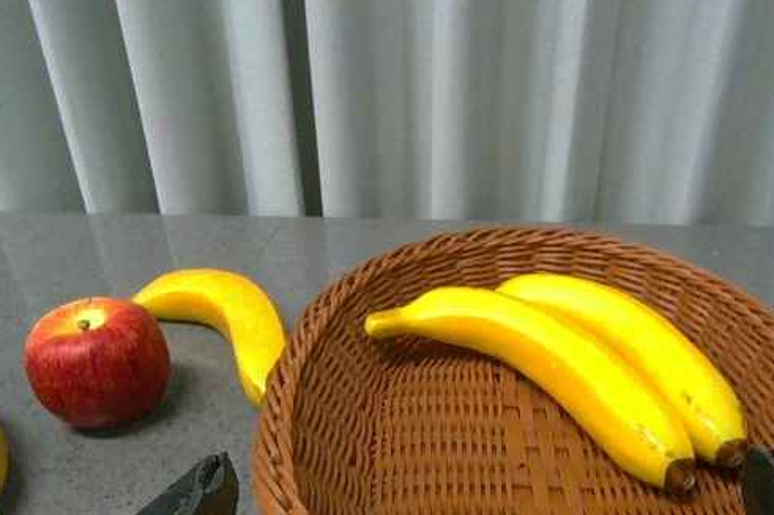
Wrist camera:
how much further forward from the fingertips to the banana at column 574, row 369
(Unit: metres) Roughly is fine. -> 0.20 metres
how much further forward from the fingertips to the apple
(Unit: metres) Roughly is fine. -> 0.20 metres
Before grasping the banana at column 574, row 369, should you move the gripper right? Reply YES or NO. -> YES
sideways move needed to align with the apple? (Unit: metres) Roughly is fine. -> left 0.18 metres
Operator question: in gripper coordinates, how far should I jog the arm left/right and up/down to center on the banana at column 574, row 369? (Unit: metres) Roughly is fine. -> right 0.07 metres, down 0.11 metres
